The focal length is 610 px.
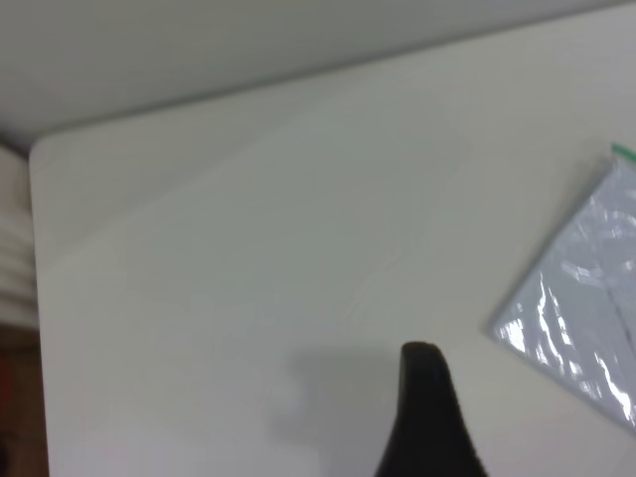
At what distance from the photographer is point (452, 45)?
0.699 m

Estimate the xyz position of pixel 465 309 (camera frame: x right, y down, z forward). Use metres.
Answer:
(0.145, 0.066, 0.628)

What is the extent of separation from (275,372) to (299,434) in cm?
6.7

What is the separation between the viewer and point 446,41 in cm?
70.9

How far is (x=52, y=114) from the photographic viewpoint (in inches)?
27.93

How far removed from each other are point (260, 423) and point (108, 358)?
0.597 feet

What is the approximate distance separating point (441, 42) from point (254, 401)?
1.494 ft

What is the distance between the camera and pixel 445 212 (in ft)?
2.144

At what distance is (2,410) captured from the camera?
158.9 cm

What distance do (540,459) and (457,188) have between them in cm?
28.3

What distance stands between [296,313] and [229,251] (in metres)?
0.103

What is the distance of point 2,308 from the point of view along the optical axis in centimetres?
73.5

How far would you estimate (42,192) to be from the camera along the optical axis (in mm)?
718

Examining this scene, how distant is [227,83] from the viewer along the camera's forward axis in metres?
0.715

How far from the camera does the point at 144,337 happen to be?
0.662 meters

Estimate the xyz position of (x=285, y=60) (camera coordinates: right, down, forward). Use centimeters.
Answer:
(-4.4, -21.1, 69.3)

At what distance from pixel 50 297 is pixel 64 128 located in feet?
0.671

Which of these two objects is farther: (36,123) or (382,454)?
(36,123)

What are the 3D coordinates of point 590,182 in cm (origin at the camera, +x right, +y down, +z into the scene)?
(27.8, -6.6, 64.2)
